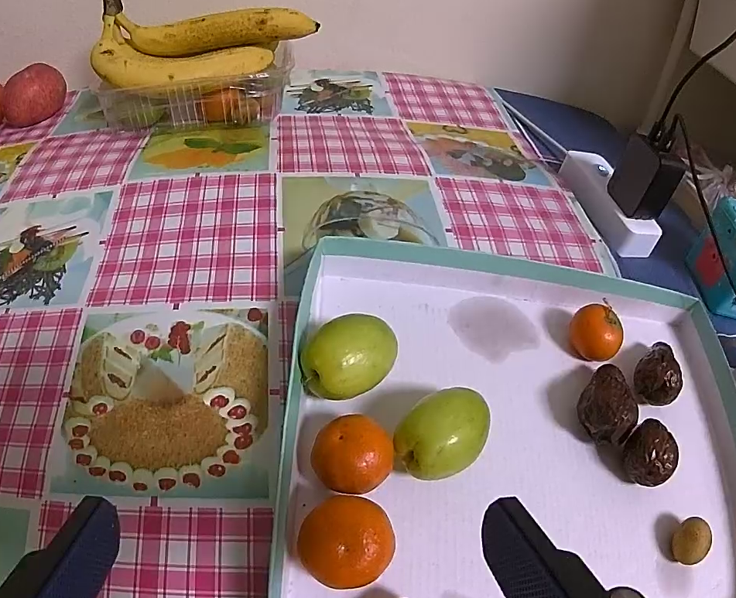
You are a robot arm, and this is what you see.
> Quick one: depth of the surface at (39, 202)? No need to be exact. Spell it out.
Thirty-one centimetres
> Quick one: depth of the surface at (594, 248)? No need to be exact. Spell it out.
Thirty-four centimetres
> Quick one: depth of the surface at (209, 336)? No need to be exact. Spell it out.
Twenty-five centimetres
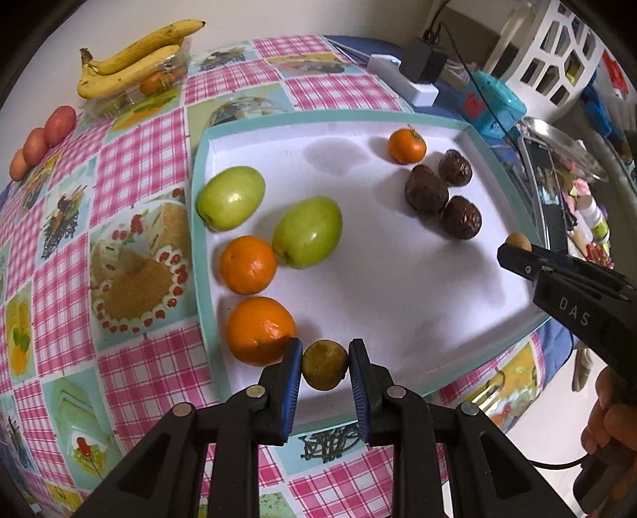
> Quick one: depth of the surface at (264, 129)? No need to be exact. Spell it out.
Eighteen centimetres
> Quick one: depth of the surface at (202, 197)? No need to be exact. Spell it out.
Thirteen centimetres
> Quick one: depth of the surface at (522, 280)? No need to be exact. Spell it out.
Eighteen centimetres
